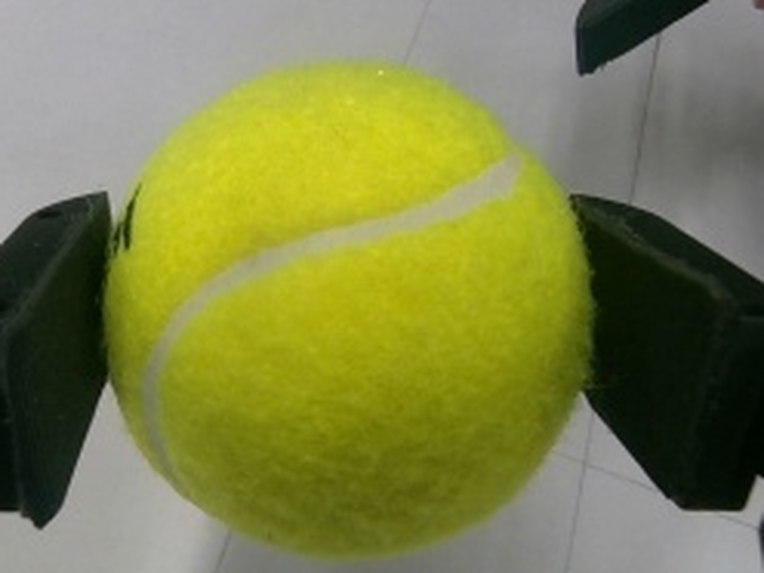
[INFO] width of the yellow-green tennis ball at [349, 303] (centimeters): 6.6
[INFO] camera-to-yellow-green tennis ball at [349, 303] distance (centimeters): 7.7
